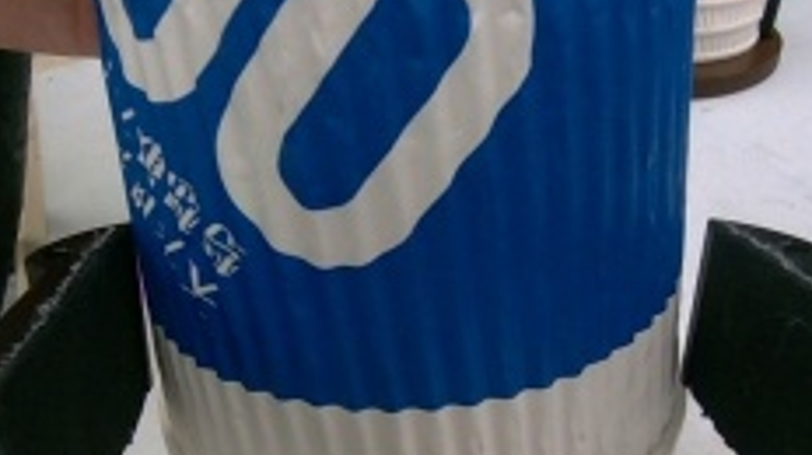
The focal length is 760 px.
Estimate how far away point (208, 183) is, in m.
0.079
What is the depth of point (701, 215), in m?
0.299
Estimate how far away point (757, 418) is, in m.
0.094
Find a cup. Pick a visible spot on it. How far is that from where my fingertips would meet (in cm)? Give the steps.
Where the fingertips would meet: pixel (417, 354), depth ≈ 11.2 cm
Cup: pixel (400, 57), depth ≈ 6.9 cm
Forward = object depth - fingertip depth = 6.9 - 11.2 = -4.3 cm
Right of the fingertips ≈ -0.5 cm
Down from the fingertips ≈ -3.0 cm
Total distance = √(forward² + right² + down²) = √((-4.3)² + (-0.5)² + (-3.0)²) = 5.3 cm
